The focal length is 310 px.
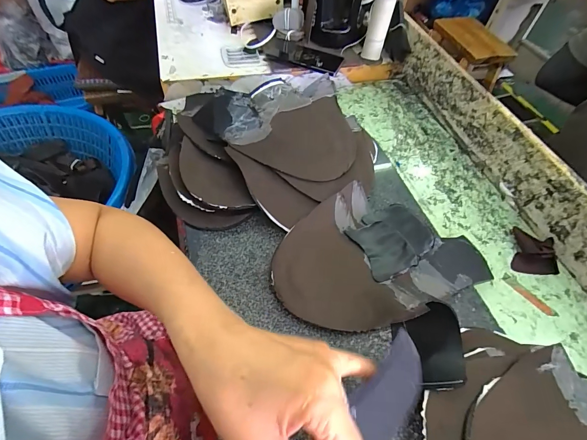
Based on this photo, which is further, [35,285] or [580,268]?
[580,268]

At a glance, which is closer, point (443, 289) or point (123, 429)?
point (123, 429)

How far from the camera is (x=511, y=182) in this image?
52.2 cm

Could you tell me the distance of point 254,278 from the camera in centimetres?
37.9

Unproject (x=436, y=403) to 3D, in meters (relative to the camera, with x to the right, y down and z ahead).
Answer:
(0.131, 0.169, 0.284)

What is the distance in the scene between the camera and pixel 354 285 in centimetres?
35.9

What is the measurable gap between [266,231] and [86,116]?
65.5cm

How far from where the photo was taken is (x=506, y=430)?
0.273 metres

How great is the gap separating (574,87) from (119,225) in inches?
40.66

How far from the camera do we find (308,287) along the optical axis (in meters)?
0.362

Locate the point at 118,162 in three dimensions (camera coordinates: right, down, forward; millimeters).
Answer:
(-429, -140, 761)

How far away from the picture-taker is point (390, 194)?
461 millimetres

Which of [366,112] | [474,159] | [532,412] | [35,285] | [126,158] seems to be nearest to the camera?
[35,285]

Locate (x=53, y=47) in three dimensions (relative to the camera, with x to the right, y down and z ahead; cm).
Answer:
(-127.4, -91.6, 164.5)

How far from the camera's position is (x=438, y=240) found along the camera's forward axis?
0.423 m

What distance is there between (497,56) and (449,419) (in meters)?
1.719

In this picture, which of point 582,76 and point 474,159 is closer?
point 474,159

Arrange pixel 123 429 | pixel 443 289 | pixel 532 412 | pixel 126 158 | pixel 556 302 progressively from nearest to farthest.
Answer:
pixel 123 429 < pixel 532 412 < pixel 443 289 < pixel 556 302 < pixel 126 158

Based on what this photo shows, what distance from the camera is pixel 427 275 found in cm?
38.8

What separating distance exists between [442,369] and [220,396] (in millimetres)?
237

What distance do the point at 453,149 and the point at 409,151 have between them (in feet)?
0.303

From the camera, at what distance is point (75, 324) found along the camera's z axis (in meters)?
0.243

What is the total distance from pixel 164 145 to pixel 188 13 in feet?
1.418
